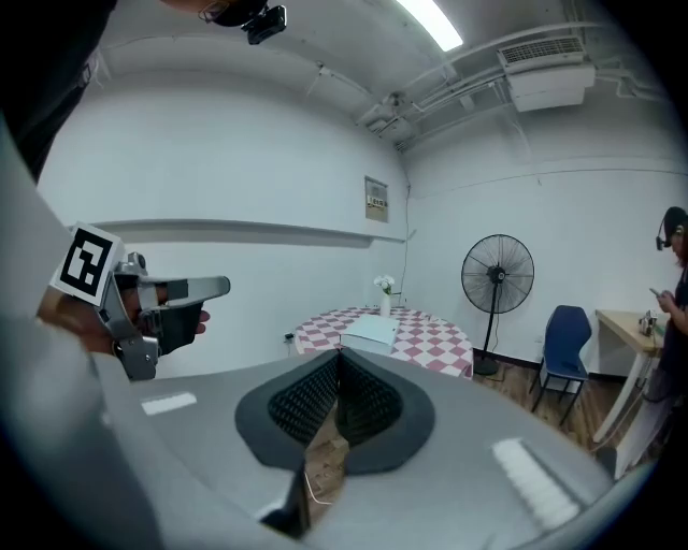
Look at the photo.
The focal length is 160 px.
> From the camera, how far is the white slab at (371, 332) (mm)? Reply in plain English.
The white slab at (371, 332) is at a depth of 750 millimeters.
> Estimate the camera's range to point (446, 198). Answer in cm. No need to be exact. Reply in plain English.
Point (446, 198) is at a depth of 178 centimeters.
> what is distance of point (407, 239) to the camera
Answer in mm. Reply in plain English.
The camera sees point (407, 239) at a depth of 2291 millimeters.
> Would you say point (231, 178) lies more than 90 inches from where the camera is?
no
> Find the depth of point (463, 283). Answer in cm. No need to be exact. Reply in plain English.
Point (463, 283) lies at roughly 150 centimeters from the camera.
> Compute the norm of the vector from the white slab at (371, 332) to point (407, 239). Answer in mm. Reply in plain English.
The actual distance between the white slab at (371, 332) and point (407, 239) is close to 1918 millimeters.
